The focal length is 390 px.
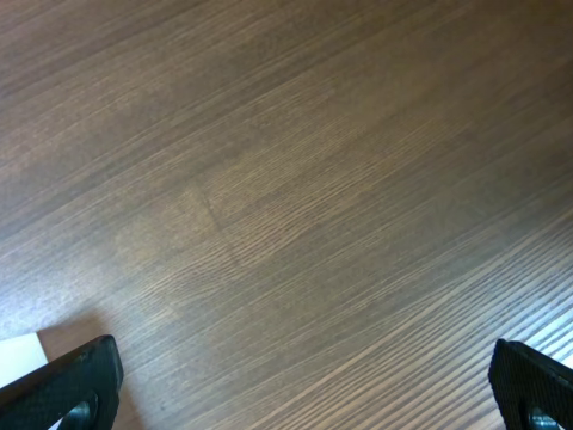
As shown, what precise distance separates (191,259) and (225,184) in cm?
7.8

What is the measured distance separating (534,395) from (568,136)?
1.271ft

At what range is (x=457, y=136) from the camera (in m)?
0.372

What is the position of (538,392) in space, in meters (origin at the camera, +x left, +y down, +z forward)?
(-0.051, 0.036, 0.074)

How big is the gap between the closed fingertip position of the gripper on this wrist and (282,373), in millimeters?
280

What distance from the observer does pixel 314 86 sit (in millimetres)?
391

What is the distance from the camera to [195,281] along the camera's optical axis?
37.1 cm

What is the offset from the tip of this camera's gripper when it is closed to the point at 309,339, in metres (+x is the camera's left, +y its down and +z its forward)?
(-0.015, 0.080, 0.260)

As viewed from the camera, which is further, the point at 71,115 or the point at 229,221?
the point at 71,115

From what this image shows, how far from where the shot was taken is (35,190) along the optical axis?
15.60 inches

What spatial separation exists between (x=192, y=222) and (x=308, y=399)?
7.69 inches

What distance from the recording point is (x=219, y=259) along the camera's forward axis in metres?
0.372

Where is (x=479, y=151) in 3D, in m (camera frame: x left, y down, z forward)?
(-0.191, -0.063, 0.369)

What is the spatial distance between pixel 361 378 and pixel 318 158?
209 mm

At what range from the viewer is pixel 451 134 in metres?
0.373

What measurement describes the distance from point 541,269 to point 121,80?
455 mm

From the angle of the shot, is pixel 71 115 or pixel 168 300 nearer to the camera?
pixel 168 300

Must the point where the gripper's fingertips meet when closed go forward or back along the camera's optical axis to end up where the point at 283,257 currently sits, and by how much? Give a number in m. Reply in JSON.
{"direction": "forward", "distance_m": 0.273}

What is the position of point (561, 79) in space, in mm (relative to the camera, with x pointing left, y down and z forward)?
(-282, -139, 373)

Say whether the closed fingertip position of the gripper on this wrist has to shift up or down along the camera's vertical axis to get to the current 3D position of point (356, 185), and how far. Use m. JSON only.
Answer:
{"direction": "up", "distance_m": 0.063}

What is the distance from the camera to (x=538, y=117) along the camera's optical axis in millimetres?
369

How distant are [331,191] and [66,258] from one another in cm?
26.1

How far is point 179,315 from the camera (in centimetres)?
36.7

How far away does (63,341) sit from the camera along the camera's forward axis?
0.372 meters
